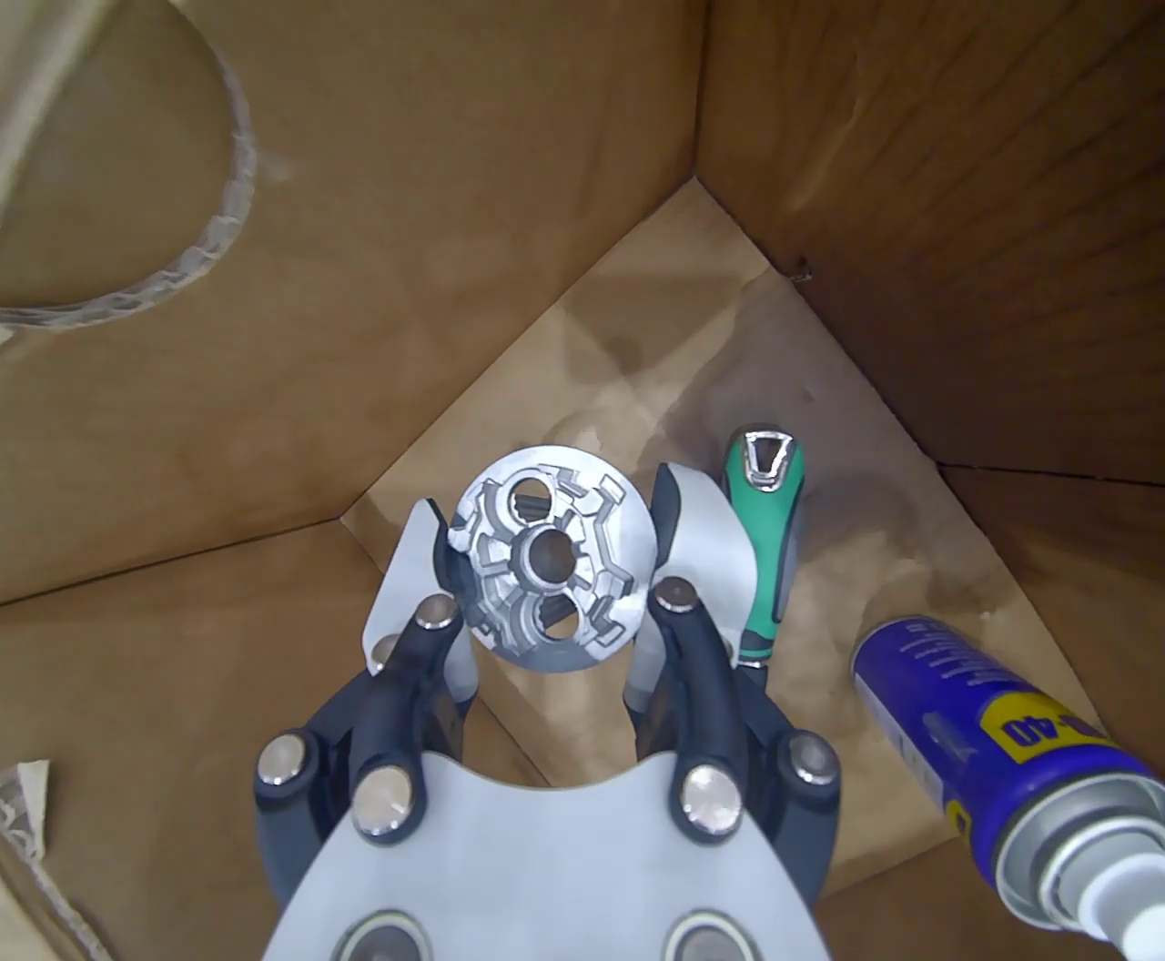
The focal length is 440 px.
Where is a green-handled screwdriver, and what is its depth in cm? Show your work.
Position in the image: (770, 545)
Endpoints: (764, 429), (764, 659)
Apparent size = 659 − 429 = 230 px
Real size ≈ 8.4 cm
Distance from the camera = focal length × real size ÷ apparent size = 440 × 8.4 ÷ 230 = 16.1 cm
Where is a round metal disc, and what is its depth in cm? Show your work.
Position in the image: (555, 568)
Endpoints: (535, 447), (576, 669)
Apparent size = √((576 − 535)² + (669 − 447)²) = 226 px
Real size ≈ 5.5 cm
Distance from the camera = focal length × real size ÷ apparent size = 440 × 5.5 ÷ 226 = 10.7 cm
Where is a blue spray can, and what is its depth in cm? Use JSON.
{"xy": [985, 729], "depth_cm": 10.8}
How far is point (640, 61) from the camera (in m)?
0.10
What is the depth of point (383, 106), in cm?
6.8
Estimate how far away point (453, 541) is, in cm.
11.2
